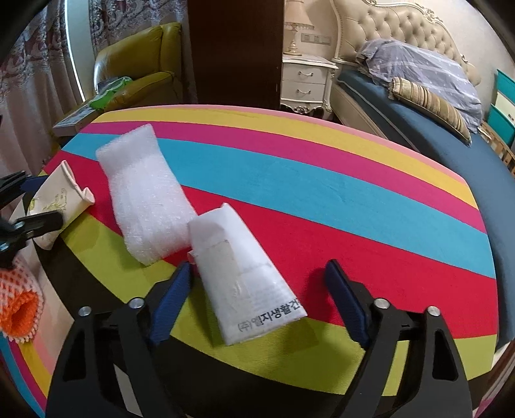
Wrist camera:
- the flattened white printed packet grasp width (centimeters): 4
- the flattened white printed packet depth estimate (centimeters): 9
